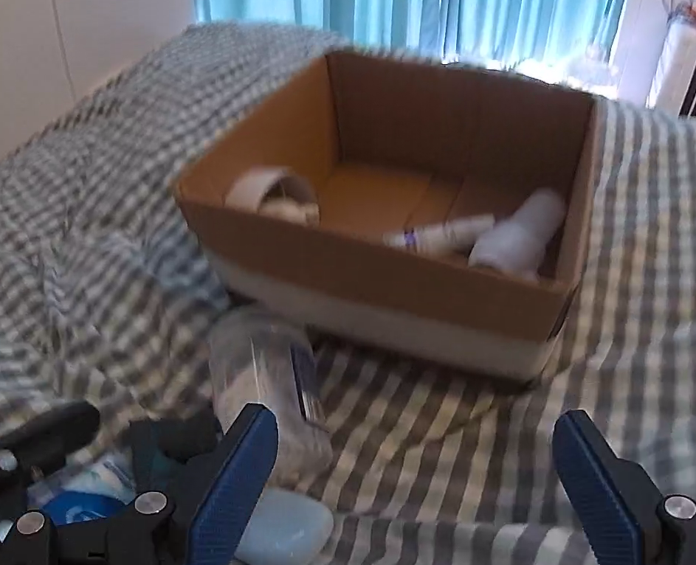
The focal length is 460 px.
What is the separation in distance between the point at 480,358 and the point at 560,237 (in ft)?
0.434

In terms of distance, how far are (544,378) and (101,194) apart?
1.445ft

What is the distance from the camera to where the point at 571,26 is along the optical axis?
6.006ft

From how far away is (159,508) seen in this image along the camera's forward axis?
0.072 metres

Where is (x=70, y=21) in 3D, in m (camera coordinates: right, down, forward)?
(-0.517, -0.459, 0.602)

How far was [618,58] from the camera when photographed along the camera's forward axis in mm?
1734

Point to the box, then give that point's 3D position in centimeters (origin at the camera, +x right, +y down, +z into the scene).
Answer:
(395,211), at (3.8, -5.7, 35.9)

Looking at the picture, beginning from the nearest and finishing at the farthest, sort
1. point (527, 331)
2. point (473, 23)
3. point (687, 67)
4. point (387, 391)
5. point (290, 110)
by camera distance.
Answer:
point (527, 331), point (387, 391), point (290, 110), point (687, 67), point (473, 23)

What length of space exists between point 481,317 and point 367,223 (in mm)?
168

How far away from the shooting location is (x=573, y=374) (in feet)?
0.792

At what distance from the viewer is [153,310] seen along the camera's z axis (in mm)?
304

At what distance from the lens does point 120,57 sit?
0.743 meters

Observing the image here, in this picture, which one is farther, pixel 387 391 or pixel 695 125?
pixel 695 125

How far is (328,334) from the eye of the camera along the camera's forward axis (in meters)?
0.279

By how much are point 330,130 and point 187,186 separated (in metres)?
0.166

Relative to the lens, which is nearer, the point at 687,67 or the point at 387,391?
the point at 387,391

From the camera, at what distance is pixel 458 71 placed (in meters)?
0.300

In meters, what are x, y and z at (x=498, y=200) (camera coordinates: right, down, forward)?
(0.121, -0.068, 0.353)
